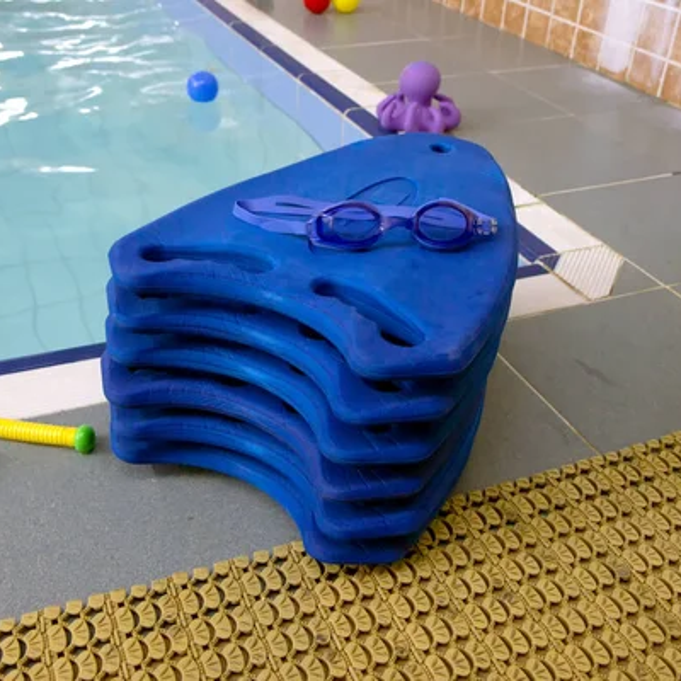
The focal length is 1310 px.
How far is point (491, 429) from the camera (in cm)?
143.9
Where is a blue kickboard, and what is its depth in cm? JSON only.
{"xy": [348, 286], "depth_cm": 122.4}
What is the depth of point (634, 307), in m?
1.652
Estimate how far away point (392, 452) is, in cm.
117.6
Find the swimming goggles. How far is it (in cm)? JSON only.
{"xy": [368, 220], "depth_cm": 128.3}
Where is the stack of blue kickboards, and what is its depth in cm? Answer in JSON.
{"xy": [317, 343], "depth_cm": 122.3}
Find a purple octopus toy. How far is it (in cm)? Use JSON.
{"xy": [419, 103], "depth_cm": 221.5}
